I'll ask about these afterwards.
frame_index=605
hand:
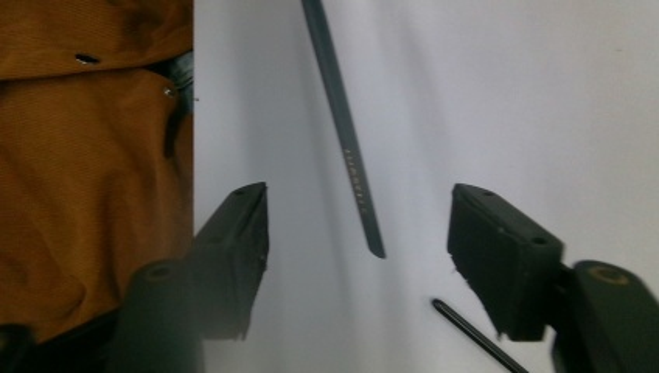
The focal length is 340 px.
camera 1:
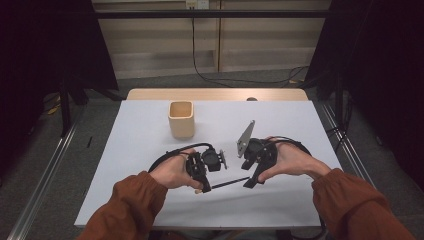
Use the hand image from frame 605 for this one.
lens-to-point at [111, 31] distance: 25.2 cm
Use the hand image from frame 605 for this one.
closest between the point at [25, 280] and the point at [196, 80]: The point at [196, 80]
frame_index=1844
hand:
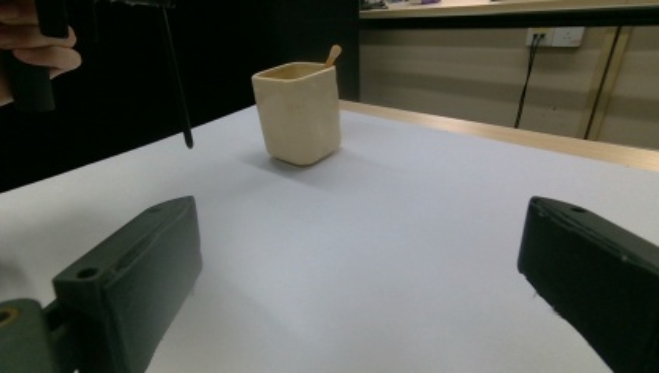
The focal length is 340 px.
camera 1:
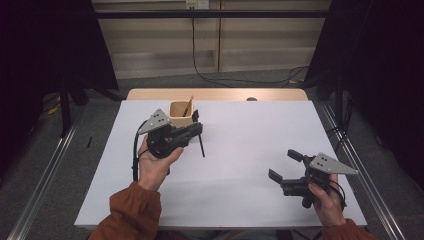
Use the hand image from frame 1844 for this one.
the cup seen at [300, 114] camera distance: 38.6 cm
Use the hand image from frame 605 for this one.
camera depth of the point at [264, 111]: 19.8 cm
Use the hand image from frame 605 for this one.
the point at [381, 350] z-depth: 18.4 cm
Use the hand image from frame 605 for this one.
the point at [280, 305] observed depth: 19.3 cm
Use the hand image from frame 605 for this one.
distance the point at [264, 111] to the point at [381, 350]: 15.0 cm
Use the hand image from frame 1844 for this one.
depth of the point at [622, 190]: 31.5 cm
